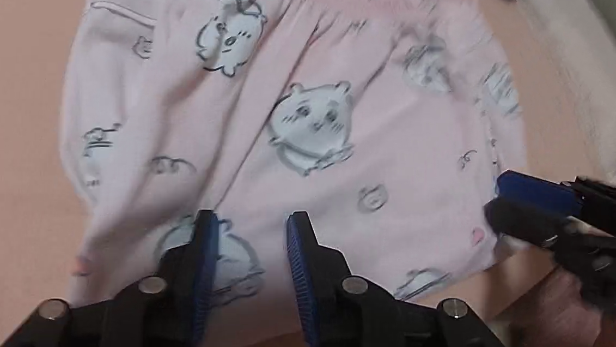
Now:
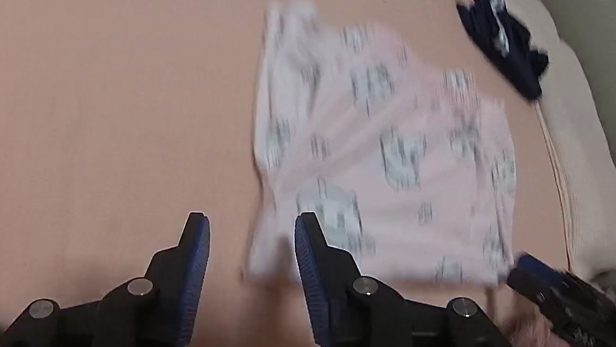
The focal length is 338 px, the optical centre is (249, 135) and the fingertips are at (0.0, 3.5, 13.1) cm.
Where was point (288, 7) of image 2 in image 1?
out of view
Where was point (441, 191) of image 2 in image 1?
[396, 148]
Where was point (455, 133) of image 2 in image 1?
[408, 56]
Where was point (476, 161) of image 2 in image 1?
[450, 87]
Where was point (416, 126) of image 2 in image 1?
[329, 68]
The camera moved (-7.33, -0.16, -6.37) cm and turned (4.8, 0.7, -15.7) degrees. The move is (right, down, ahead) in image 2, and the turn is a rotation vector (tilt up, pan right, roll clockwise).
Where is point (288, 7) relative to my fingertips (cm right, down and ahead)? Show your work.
In image 1: out of view, so can't triangulate
Depth by eye ≈ 24.2 cm
Right of the camera ≈ 3.0 cm
Down from the camera ≈ -9.7 cm
Offset = (right, down, depth) − fingertips = (3.0, -9.7, 24.2) − (0.0, 3.5, 13.1) = (3.0, -13.2, 11.1) cm
Between the fingers? no
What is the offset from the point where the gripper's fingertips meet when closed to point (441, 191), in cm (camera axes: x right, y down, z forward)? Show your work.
In image 1: (396, 148)
Lens distortion: too large to triangulate
Depth by eye ≈ 19.9 cm
Right of the camera ≈ 13.0 cm
Down from the camera ≈ 3.7 cm
Offset = (right, down, depth) − fingertips = (13.0, 3.7, 19.9) − (0.0, 3.5, 13.1) = (13.0, 0.2, 6.8) cm
Between the fingers? no
